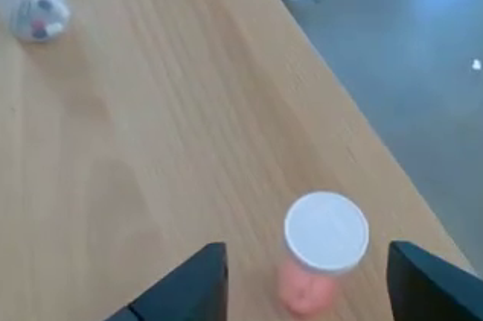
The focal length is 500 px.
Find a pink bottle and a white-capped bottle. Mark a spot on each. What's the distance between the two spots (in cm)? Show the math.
Pink bottle: at (325, 227), depth ≈ 15.3 cm
White-capped bottle: at (31, 19), depth ≈ 25.8 cm
Difference in the image plane ≈ 17.3 cm
Depth difference = 25.8 − 15.3 = 10.5 cm
Straight-line distance = √(difference in the image plane² + depth difference²) = √(17.3² + 10.5²) = 20.2 cm
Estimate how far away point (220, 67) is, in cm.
26.8
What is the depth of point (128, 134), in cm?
24.1
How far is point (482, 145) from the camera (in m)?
1.487
